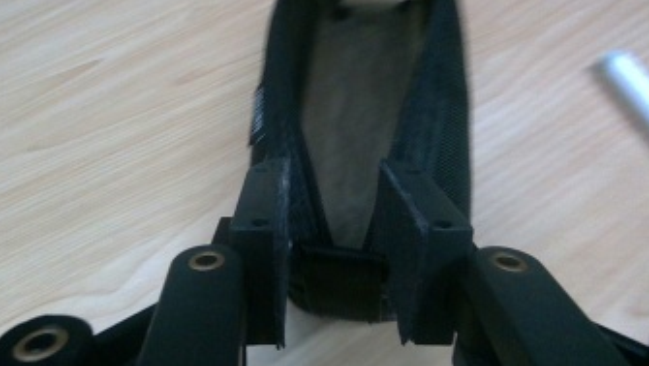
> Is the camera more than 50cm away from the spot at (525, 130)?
No.
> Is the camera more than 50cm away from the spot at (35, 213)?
No.
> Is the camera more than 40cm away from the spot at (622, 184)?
No.
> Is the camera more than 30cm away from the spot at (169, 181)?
No.
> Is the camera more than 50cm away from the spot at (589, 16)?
No.
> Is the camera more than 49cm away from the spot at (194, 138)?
No.
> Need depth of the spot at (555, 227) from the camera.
18.2cm.
